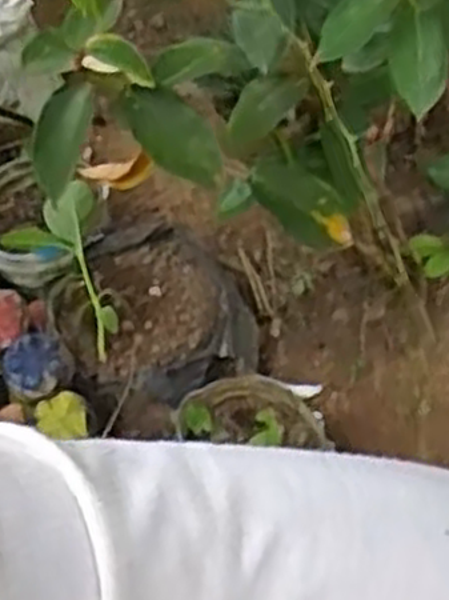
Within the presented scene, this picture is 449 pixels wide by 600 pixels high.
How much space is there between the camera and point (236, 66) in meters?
0.98

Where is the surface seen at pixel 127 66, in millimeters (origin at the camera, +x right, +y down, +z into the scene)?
(-86, -206, 850)

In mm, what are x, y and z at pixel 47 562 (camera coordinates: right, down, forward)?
(-40, 59, 227)

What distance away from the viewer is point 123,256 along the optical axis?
1430 millimetres

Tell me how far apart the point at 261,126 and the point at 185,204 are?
492 millimetres

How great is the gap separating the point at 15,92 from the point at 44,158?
768mm

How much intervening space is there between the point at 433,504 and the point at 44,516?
12.1 centimetres

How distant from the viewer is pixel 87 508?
0.24 metres

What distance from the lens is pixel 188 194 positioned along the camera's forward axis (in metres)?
1.63

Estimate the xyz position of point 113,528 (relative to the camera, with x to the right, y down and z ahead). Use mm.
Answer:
(-26, 54, 238)

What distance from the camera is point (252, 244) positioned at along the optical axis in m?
1.64

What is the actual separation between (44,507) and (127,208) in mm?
1427

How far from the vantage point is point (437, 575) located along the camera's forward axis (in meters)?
0.29

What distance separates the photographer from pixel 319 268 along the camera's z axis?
157.0cm

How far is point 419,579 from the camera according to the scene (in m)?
0.29

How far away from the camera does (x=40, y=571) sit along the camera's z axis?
0.740 ft

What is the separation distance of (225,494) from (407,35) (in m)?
0.61
